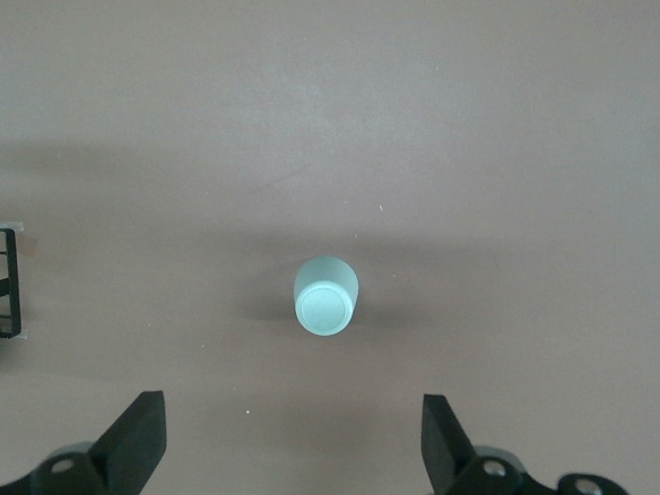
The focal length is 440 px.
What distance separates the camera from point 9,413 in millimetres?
548

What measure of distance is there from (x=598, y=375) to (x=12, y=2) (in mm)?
792

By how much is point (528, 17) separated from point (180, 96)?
0.38 meters

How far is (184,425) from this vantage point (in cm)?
54.8

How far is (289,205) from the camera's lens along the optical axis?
1.637 ft

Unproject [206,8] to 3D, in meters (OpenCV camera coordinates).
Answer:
(-0.133, -0.256, 0.463)

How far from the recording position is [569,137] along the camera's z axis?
0.48 metres

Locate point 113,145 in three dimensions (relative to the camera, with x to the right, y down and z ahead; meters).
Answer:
(-0.245, -0.116, 0.489)

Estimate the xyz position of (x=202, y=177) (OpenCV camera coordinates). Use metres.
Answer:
(-0.144, -0.079, 0.495)

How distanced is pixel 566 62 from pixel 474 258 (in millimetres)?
233

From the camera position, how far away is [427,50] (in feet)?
1.53

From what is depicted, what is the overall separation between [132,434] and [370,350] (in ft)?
1.39

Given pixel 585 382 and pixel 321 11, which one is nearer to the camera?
pixel 321 11

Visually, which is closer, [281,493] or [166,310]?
[166,310]

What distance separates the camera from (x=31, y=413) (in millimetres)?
548

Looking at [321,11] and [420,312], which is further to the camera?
[420,312]

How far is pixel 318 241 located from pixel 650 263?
15.21 inches

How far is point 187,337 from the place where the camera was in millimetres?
528

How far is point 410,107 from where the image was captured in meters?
0.48

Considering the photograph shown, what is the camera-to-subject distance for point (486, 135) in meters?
0.48

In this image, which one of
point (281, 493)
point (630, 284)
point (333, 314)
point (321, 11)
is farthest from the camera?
point (281, 493)

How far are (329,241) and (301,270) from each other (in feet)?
0.15

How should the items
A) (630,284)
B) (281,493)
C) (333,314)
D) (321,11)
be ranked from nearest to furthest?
(333,314) → (321,11) → (630,284) → (281,493)
